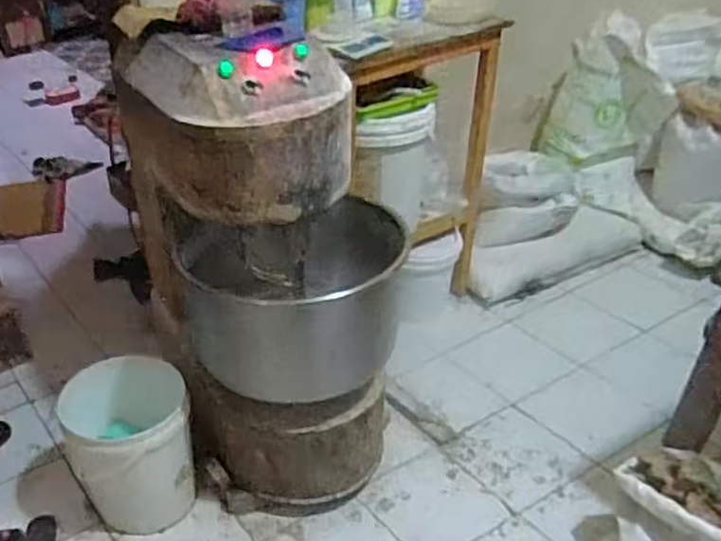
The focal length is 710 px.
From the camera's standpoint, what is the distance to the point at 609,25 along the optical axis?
2.527 meters

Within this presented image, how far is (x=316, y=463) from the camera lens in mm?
1632

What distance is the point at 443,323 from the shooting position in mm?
2357

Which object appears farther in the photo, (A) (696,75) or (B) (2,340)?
(A) (696,75)

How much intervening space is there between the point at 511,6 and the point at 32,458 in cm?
211.4

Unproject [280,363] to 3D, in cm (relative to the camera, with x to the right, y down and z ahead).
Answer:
(-18.8, 21.7, 158.5)

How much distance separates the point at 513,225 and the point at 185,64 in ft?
4.402

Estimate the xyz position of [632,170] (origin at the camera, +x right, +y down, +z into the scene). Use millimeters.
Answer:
(915, -313, 2788)

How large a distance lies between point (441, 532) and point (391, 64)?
3.895 ft

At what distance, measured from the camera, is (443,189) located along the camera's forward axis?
231.6cm

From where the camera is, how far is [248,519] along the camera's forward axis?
1711 mm

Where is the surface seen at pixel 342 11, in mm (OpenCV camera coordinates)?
(-75, -676, 2094)

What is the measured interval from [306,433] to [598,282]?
4.404 ft

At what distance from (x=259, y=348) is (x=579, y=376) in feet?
3.673

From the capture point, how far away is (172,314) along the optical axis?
6.213 feet

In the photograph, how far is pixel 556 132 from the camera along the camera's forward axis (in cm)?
268.9

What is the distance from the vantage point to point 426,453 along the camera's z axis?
190.8cm

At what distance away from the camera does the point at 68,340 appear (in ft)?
7.274

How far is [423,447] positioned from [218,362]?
64.3cm
